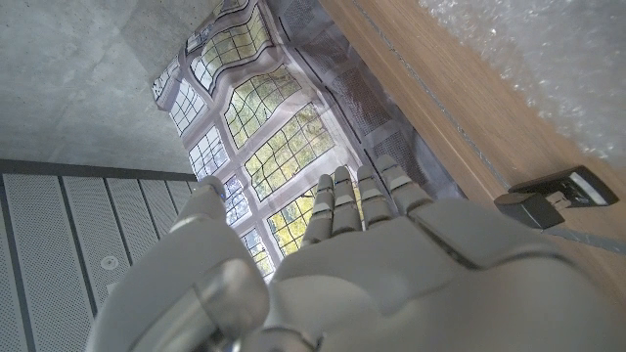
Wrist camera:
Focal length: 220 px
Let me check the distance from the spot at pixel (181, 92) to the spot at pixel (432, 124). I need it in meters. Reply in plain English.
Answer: Measured in 3D, the distance from the spot at pixel (181, 92) to the spot at pixel (432, 124) is 1.058 m.
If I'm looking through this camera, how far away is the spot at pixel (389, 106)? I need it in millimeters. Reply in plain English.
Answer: The estimated depth of the spot at pixel (389, 106) from the camera is 674 mm.
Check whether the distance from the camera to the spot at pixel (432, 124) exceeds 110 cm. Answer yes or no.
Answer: No
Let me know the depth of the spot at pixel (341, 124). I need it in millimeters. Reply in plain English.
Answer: The spot at pixel (341, 124) is at a depth of 682 mm.
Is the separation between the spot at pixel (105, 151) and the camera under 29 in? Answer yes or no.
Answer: No
